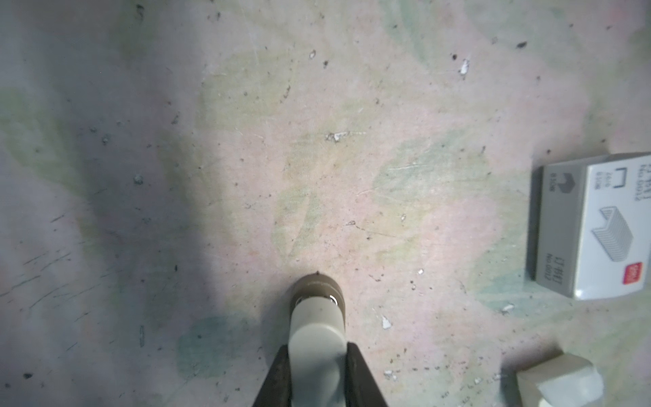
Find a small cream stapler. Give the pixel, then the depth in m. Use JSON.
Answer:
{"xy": [317, 317], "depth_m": 0.084}

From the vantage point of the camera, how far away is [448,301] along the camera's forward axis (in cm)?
11.6

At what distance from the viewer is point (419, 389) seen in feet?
0.424

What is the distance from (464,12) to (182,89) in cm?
11.4

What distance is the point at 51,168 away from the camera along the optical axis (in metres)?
0.101

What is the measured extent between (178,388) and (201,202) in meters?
0.103

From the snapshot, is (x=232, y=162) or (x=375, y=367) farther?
(x=375, y=367)

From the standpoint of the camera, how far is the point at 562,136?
0.321 feet

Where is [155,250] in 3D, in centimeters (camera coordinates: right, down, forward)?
(-7.8, 1.3, 11.0)

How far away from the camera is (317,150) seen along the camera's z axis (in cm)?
9.9

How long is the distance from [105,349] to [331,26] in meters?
0.184

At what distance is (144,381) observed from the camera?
0.129 m

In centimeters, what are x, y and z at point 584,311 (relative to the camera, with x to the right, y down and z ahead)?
(13.9, 4.3, 11.8)

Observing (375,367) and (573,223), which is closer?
(573,223)

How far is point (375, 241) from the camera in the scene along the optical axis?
109 mm

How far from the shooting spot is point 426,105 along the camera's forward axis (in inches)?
3.75

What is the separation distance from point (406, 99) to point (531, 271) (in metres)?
0.100
